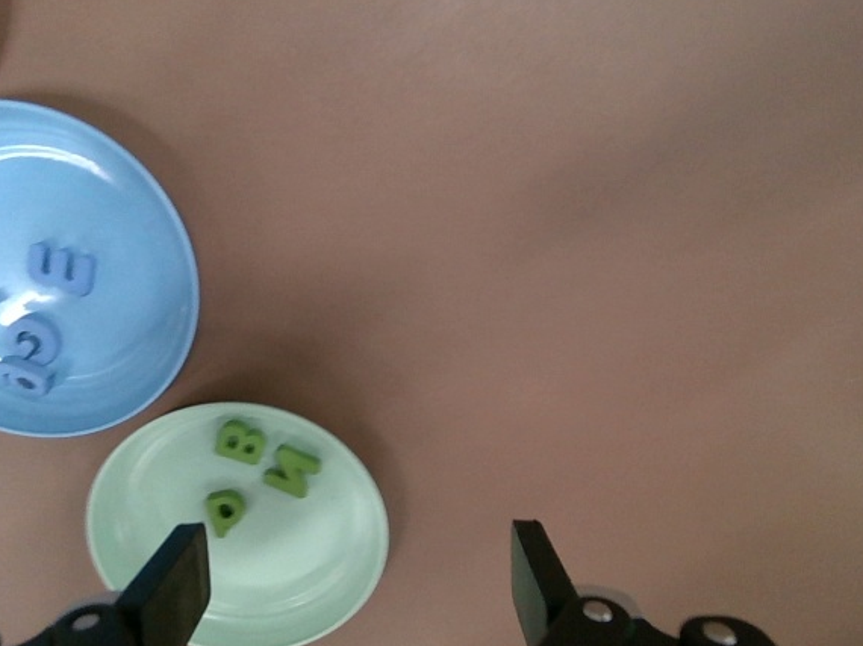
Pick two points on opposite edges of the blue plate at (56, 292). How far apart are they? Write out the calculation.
Physical size: about 19.4 cm
Opposite edges: (54, 111), (54, 434)
Apparent size = 434 - 111 = 323 px
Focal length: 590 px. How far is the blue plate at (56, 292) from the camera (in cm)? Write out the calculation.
Distance from the camera = focal length * physical size / apparent size = 590 * 19.4 / 323 = 35.4 cm
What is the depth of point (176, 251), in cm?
34.3
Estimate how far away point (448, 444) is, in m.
0.402
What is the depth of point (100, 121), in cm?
33.5
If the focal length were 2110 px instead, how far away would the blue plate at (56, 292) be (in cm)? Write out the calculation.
Distance from the camera = focal length * physical size / apparent size = 2110 * 19.4 / 323 = 126.7 cm
